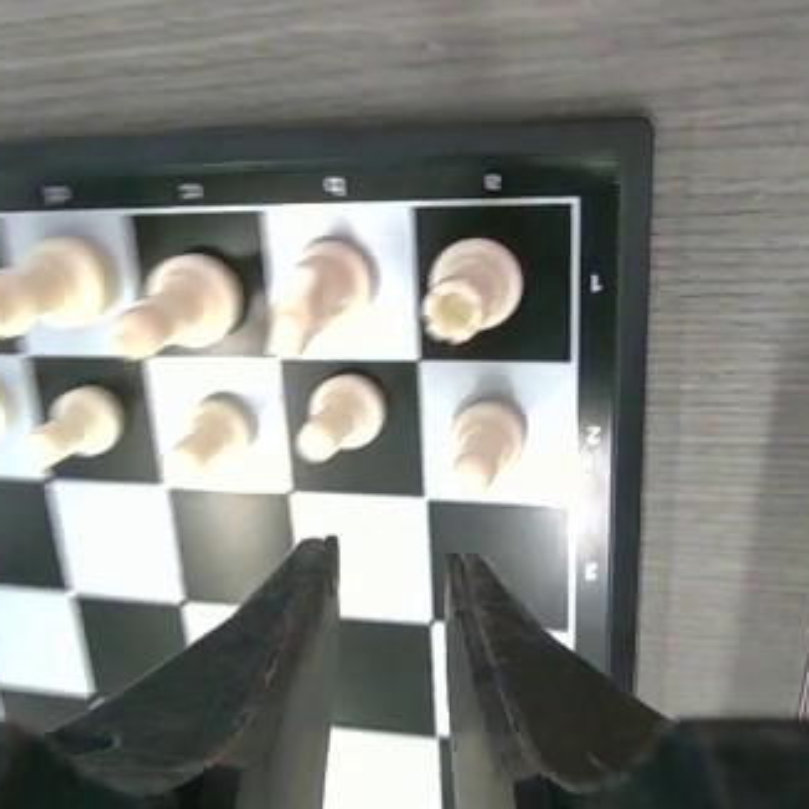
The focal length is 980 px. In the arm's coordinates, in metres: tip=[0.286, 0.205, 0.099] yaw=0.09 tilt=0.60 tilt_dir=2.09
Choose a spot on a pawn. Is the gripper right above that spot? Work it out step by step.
Pawn: at (348, 403)
Spot straight below the gripper: (466, 456)
Error right in the picture ~ -0.026 m
Error up in the picture ~ 0.009 m
Picture right, in the arm's axes = (cos(yaw), sin(yaw)) = (cos(0.09), sin(0.09)) = (0.996, 0.090)
Picture up, in the arm's axes = (-sin(yaw), cos(yaw)) = (-0.090, 0.996)
Move = error right * picture right + error up * picture up = -0.026 * (0.996, 0.090) + 0.009 * (-0.090, 0.996) = (-0.027, 0.007) m
Target = tip + move = (0.286, 0.205) + (-0.027, 0.007) = (0.259, 0.212) m
Distance to move = sqrt((-0.027)**2 + 0.007**2) = 0.028 m
Lined up (within 0.02 m)? 0.028 >= 0.02, so no
